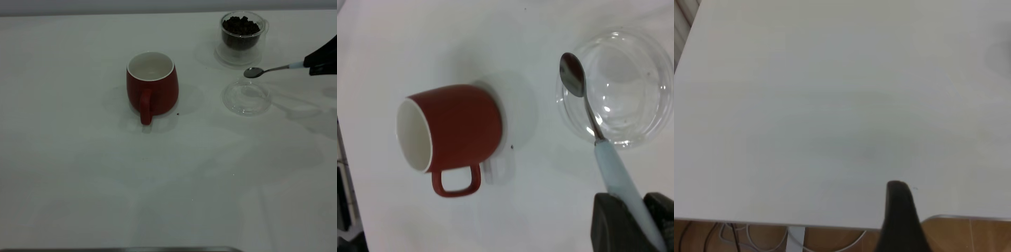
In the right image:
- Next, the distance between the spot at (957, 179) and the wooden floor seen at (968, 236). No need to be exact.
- 88cm
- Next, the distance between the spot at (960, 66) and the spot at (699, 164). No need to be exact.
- 46cm
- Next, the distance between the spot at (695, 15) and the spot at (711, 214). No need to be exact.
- 41cm
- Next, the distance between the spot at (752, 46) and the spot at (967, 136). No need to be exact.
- 41cm
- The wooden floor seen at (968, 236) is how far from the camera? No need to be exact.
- 124cm
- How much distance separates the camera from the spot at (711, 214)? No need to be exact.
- 46cm
